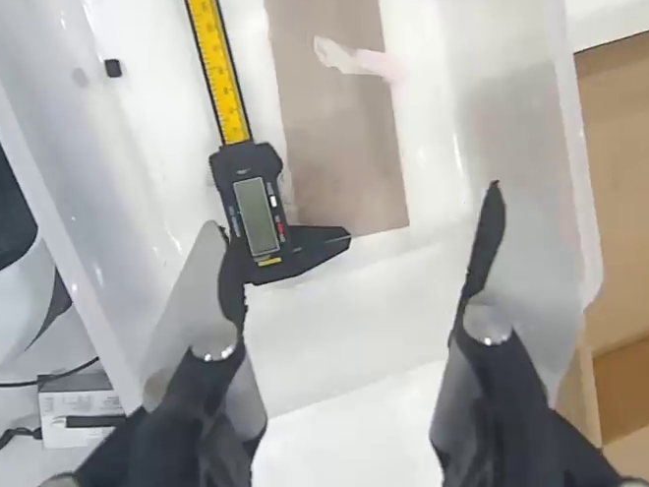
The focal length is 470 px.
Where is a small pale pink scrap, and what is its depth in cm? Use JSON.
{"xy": [356, 59], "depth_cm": 24.8}
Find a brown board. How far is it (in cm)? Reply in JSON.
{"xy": [318, 9], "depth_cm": 23.8}
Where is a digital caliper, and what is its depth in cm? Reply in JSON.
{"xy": [207, 17], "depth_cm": 22.3}
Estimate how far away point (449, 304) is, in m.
0.297
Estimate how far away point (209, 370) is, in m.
0.082
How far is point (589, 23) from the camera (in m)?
0.269
